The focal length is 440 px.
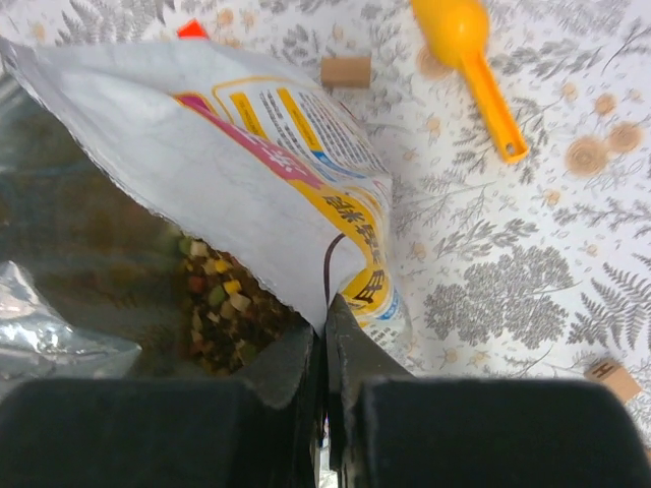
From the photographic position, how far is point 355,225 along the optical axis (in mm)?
153

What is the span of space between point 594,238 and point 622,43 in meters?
0.197

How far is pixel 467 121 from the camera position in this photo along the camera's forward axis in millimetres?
457

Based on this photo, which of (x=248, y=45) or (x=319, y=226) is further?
(x=248, y=45)

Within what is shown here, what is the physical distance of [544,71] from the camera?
17.57 inches

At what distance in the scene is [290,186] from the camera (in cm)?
14.0

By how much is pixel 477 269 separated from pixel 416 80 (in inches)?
8.21

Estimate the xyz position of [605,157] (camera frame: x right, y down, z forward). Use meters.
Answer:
(0.284, -0.088, 0.441)

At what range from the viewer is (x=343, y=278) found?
0.141m

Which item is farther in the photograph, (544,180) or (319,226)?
(544,180)

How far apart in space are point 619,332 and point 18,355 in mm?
505

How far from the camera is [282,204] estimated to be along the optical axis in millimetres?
136

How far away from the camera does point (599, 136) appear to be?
0.442 meters

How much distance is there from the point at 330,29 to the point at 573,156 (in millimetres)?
285

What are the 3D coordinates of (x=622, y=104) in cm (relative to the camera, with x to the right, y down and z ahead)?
(29.8, -14.1, 43.8)

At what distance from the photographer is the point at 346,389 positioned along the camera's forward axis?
74 mm

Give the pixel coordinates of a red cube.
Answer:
(190, 28)
